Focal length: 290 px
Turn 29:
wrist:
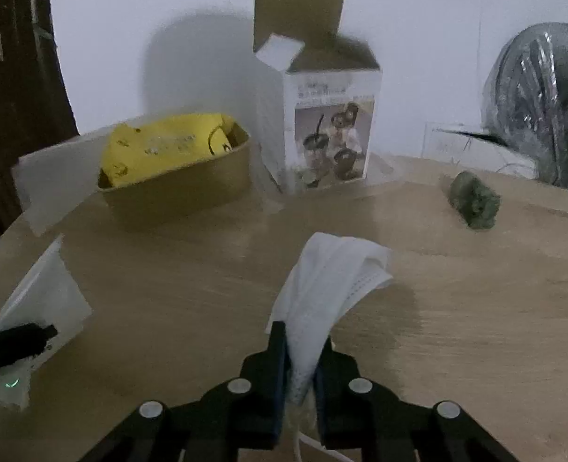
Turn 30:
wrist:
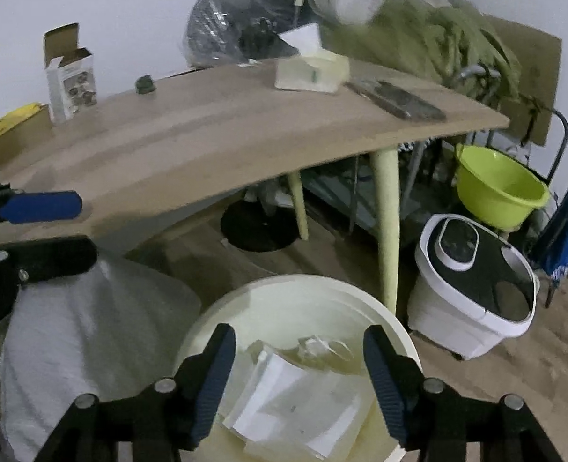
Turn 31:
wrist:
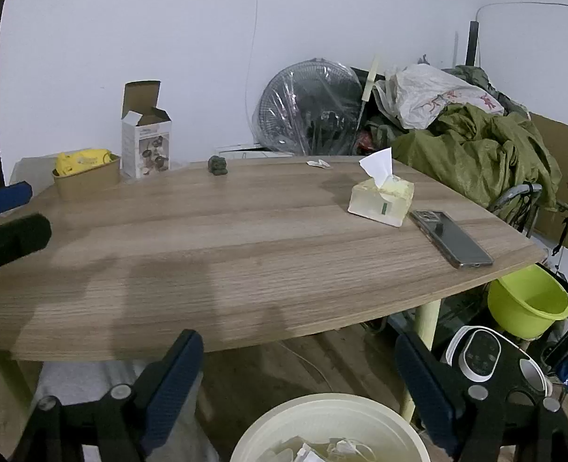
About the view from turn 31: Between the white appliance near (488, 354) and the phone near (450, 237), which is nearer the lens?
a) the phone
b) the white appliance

a) the phone

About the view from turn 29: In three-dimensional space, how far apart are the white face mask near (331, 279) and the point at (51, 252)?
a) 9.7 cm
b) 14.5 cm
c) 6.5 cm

b) 14.5 cm

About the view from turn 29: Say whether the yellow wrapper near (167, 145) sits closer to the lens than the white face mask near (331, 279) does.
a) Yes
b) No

b) No

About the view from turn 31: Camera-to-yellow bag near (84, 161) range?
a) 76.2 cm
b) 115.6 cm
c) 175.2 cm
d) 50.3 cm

d) 50.3 cm

